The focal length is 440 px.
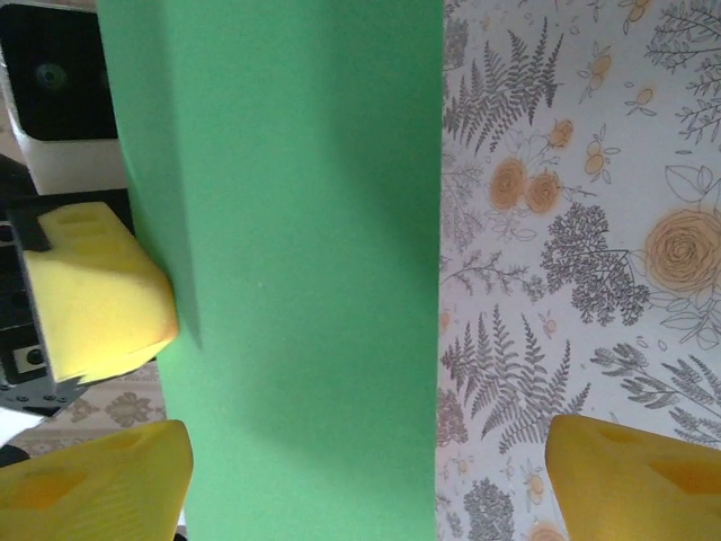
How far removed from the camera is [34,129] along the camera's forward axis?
143 mm

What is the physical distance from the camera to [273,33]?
0.069 m

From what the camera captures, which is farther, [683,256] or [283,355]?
[683,256]

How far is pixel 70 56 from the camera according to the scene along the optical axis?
0.142m

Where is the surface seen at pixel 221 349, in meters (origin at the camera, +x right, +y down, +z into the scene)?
(-0.031, 0.017, 0.096)

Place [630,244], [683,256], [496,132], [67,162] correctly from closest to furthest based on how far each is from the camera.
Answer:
[67,162]
[683,256]
[630,244]
[496,132]

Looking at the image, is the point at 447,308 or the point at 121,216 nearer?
the point at 121,216

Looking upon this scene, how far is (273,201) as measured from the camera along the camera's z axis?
0.079m

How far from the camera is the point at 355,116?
0.067 m

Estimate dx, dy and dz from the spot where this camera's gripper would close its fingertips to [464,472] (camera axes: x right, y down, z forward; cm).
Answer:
(7.8, 12.4, 25.1)

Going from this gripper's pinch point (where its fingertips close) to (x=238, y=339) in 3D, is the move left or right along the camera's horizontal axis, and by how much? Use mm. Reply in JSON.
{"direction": "left", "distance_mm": 27}

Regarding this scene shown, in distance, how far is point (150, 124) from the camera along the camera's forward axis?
9.5cm

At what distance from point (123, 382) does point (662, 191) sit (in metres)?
0.756

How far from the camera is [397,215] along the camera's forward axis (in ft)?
0.222

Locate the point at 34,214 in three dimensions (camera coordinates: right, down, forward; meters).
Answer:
(-0.098, -0.017, 0.130)

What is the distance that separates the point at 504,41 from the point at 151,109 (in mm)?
347

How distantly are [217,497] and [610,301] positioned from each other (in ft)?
0.723

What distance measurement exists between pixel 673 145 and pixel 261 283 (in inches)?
9.02

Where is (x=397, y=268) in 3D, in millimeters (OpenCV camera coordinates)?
(5, 0, 70)

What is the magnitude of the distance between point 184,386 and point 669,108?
0.256 m

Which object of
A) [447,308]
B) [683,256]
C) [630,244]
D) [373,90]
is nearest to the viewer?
[373,90]

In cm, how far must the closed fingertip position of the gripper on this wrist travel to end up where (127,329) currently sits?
6.3

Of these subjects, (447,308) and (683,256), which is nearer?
(683,256)

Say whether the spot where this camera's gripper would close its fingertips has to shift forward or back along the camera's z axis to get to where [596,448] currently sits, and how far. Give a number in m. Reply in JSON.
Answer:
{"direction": "back", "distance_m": 0.018}

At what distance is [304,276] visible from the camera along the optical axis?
3.15 inches

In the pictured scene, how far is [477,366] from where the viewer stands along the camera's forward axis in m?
0.346
